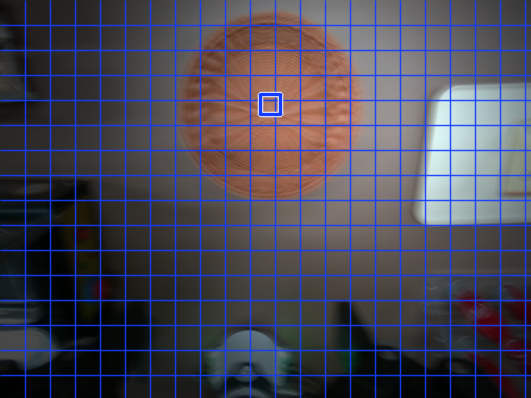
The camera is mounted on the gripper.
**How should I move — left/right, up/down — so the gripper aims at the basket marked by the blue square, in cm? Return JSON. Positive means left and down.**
{"left_cm": -1.8, "down_cm": -15.5}

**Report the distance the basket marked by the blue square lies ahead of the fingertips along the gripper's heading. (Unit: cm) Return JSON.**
{"result_cm": 41.8}

